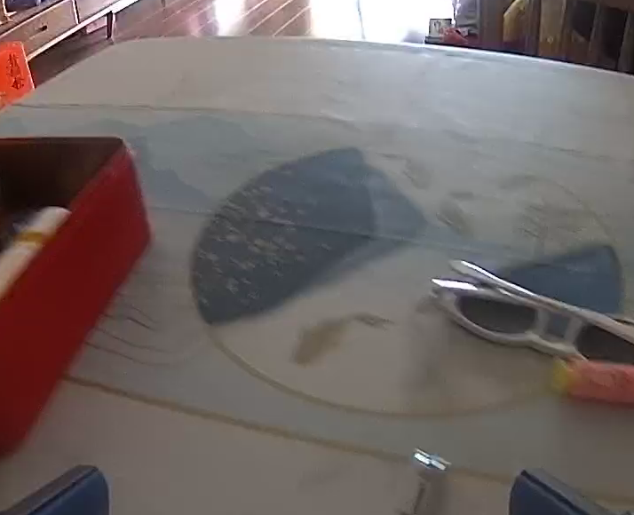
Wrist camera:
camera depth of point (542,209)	0.40 metres
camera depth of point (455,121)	0.50 metres
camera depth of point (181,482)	0.25 metres
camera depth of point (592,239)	0.37 metres
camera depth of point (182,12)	3.54 metres
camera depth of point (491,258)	0.36 metres
